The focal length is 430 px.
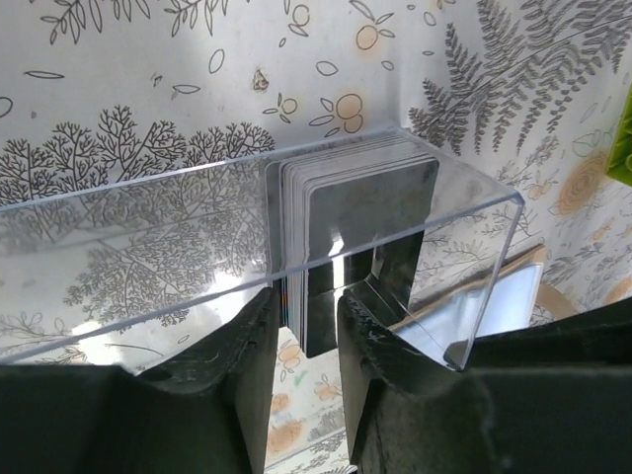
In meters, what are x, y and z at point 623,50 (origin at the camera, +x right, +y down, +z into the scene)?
(0.156, -0.094, 0.215)

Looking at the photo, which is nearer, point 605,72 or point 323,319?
point 323,319

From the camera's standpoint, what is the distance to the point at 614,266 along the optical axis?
14.98 inches

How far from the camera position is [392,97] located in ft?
0.542

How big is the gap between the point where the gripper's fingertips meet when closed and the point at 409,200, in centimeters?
4.9

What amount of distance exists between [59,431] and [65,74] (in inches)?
4.33

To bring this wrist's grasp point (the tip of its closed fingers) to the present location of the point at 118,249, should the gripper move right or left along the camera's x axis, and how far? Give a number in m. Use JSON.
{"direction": "left", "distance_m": 0.065}

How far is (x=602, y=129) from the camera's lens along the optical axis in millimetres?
247

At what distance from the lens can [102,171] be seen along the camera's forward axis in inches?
5.11

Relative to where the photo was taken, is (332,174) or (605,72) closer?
(332,174)

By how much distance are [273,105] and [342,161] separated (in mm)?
31

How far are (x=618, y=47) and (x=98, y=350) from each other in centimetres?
27.9

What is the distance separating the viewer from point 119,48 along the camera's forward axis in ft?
0.375

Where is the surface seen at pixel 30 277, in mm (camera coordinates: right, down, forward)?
(-94, 13, 137)

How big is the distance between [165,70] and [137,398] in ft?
0.353

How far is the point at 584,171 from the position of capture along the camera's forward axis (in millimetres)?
263

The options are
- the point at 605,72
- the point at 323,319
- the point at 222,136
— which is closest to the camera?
the point at 222,136

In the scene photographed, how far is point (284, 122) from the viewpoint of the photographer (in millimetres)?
150

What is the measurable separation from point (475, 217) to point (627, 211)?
0.582 feet

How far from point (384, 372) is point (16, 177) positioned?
0.115m

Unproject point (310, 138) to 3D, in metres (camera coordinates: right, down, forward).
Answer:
(-0.002, -0.036, 0.158)

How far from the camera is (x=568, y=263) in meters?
0.330

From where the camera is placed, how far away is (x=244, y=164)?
151mm

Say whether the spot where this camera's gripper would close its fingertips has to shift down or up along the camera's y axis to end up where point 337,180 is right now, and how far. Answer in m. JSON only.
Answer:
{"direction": "up", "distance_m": 0.039}

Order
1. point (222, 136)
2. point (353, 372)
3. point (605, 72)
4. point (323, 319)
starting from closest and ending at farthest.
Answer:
1. point (353, 372)
2. point (222, 136)
3. point (323, 319)
4. point (605, 72)

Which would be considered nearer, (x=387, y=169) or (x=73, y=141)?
(x=73, y=141)

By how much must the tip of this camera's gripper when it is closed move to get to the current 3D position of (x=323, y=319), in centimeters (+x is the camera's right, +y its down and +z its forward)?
(0.7, 1.4, 2.7)
